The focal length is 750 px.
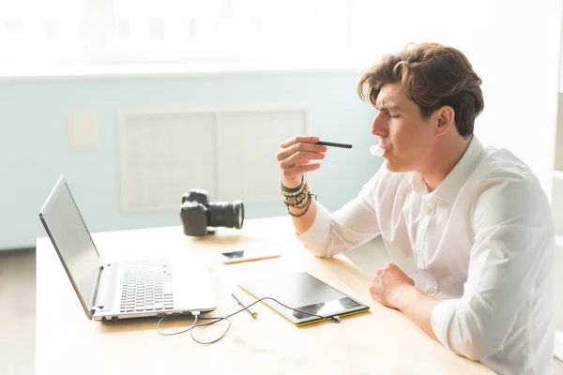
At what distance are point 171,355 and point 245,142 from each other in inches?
107

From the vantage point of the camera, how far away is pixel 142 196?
3.95 meters

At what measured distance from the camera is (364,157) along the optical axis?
166 inches

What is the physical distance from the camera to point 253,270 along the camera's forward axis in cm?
183

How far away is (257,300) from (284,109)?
2.53 meters

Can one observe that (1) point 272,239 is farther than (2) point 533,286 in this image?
Yes

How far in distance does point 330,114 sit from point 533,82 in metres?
1.31

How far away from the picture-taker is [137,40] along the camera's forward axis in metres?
4.10

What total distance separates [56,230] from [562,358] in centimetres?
204

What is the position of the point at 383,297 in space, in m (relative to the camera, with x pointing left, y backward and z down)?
(-0.22, -1.60, 0.24)

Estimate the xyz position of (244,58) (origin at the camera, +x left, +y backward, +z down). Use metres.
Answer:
(0.21, -4.25, -0.73)

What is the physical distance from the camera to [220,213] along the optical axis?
2088mm

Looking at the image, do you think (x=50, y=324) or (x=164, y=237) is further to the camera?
(x=164, y=237)

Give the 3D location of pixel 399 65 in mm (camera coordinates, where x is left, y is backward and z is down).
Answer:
(-255, -1622, -265)

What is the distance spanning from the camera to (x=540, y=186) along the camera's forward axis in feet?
5.07

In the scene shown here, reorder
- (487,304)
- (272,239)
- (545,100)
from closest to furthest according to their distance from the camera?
1. (487,304)
2. (272,239)
3. (545,100)

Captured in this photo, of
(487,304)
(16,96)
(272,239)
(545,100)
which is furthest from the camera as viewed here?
(16,96)

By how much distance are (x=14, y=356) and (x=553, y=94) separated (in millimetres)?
2318

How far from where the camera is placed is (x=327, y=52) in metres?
4.41

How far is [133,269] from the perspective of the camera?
1770 millimetres

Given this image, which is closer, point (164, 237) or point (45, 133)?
point (164, 237)

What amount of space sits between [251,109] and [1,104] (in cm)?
126

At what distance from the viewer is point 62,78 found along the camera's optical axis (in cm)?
373
